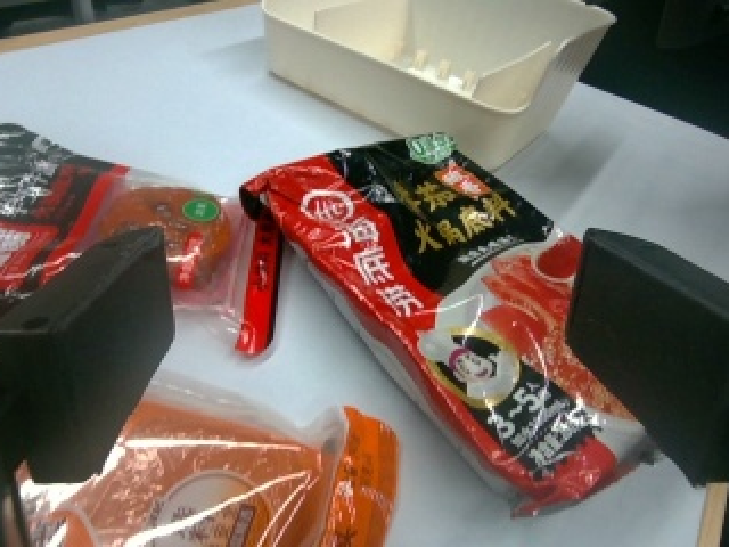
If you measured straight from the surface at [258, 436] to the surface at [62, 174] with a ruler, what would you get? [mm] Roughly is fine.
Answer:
About 181 mm
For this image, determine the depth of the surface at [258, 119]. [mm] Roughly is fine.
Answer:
About 353 mm
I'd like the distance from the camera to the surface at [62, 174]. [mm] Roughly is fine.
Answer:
About 249 mm
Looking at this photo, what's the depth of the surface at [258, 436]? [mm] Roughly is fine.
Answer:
About 168 mm
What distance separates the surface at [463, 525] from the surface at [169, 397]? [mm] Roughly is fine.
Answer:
About 116 mm
